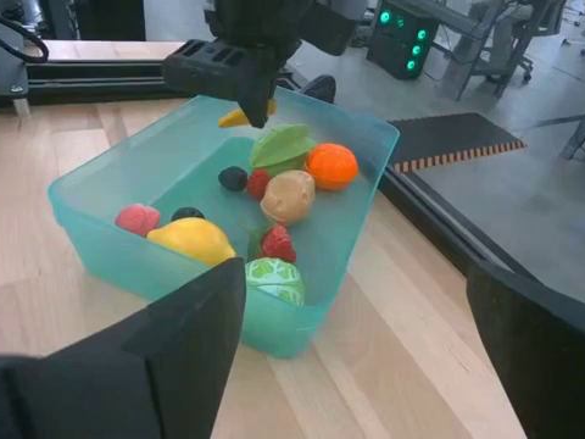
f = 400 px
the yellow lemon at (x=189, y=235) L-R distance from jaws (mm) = left: 98
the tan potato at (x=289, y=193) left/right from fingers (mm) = left: 33
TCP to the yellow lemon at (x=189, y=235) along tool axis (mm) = 156
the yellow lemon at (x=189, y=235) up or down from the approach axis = down
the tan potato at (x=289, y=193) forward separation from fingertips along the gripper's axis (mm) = 229
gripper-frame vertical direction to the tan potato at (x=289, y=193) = down
